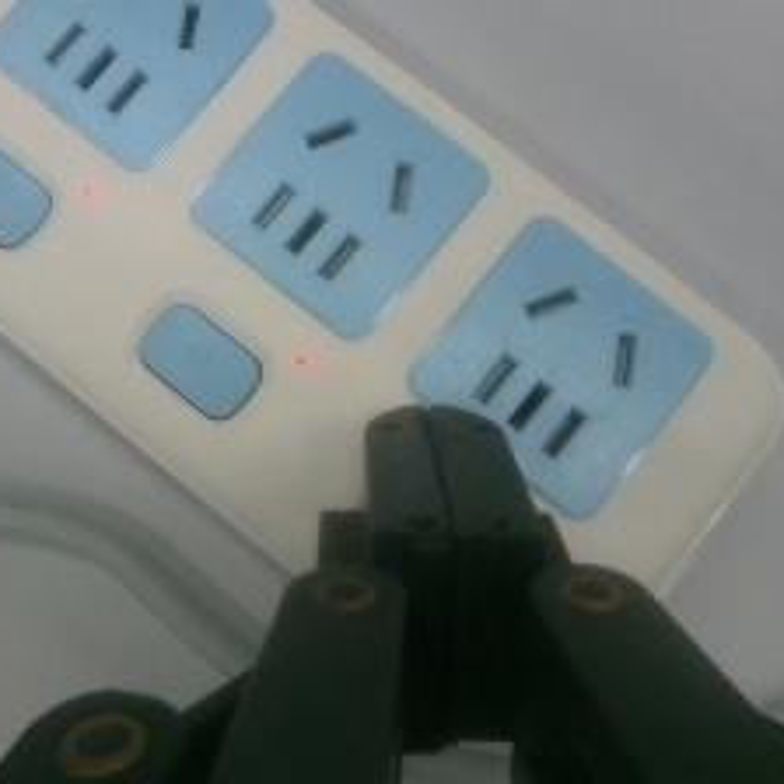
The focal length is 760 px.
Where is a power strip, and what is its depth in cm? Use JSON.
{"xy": [243, 236], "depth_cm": 11.5}
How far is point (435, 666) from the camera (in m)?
0.08
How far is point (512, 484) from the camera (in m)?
0.08
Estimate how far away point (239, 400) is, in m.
0.11
